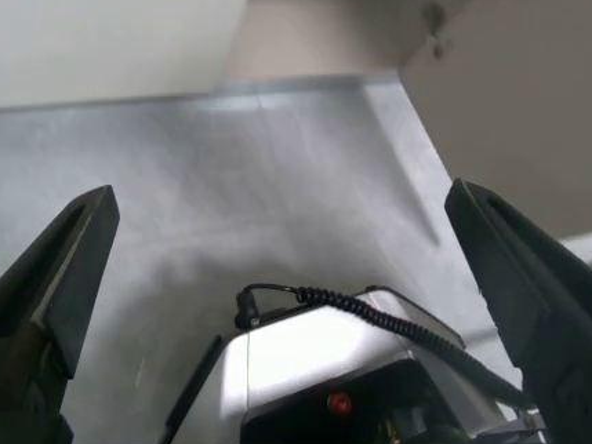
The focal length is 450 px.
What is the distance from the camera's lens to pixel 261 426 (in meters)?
0.52

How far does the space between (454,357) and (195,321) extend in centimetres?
41.7

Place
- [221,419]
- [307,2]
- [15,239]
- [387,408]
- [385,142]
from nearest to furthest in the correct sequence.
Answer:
[221,419]
[387,408]
[15,239]
[307,2]
[385,142]

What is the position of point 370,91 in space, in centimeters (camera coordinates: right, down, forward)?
(16.6, -29.7, 102.6)

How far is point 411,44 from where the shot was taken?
33.67 inches

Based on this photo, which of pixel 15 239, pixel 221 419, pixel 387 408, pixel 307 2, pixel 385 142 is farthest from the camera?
pixel 385 142

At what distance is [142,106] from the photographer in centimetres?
82.1

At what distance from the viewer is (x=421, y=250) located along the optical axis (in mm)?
957

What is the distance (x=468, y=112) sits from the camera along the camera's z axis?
2.593 ft

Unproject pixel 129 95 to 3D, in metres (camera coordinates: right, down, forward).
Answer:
(-0.272, -0.206, 0.695)

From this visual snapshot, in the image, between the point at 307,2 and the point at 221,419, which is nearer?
the point at 221,419

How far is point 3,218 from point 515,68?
2.790ft

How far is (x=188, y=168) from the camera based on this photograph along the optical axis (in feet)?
2.71

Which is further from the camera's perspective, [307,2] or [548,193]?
[307,2]

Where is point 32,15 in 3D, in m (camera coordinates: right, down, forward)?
(-0.299, -0.235, 0.469)

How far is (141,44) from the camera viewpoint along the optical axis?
0.58 meters

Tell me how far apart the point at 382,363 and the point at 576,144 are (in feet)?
1.36

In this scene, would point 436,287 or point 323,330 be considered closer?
point 323,330

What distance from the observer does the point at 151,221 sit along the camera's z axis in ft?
2.56

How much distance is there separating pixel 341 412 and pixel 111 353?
1.293 feet

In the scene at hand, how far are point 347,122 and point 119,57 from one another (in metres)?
0.53

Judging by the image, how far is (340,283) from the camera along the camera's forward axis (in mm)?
872

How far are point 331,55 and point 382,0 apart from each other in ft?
0.59
